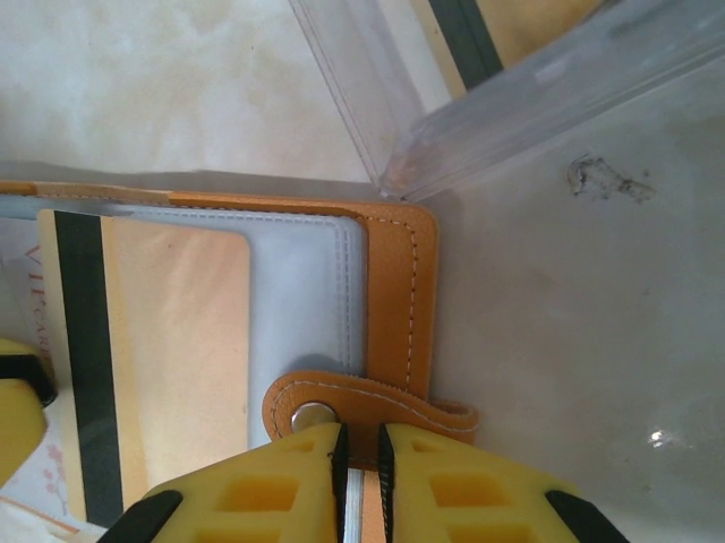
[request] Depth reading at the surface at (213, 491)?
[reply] approximately 6.4 cm
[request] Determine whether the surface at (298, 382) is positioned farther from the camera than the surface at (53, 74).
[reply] no
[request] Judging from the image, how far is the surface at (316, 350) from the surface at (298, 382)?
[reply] approximately 0.7 cm
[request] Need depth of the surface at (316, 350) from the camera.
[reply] approximately 8.8 cm
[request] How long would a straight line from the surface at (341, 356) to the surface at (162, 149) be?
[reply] approximately 6.4 cm
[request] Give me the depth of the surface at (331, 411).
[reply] approximately 8.7 cm
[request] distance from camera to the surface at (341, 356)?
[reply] approximately 8.6 cm
